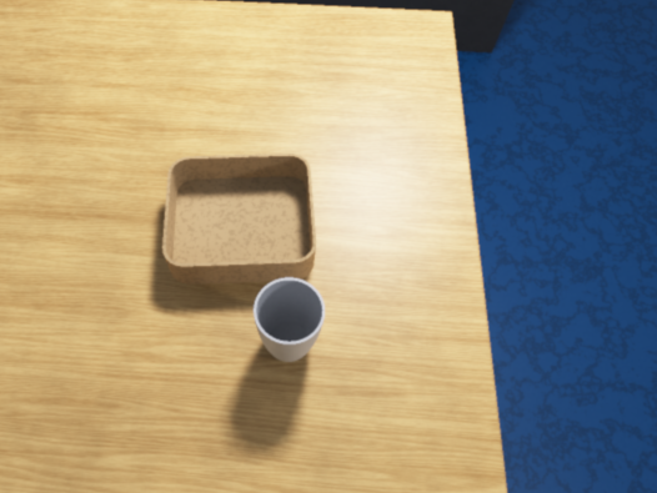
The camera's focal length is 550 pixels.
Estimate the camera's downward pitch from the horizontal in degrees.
61
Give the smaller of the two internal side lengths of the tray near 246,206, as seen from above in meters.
0.111
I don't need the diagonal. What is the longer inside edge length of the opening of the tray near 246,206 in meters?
0.127
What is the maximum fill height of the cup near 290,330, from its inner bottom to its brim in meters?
0.069
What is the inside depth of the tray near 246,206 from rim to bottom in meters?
0.033
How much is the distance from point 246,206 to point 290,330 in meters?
0.133
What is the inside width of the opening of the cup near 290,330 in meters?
0.049
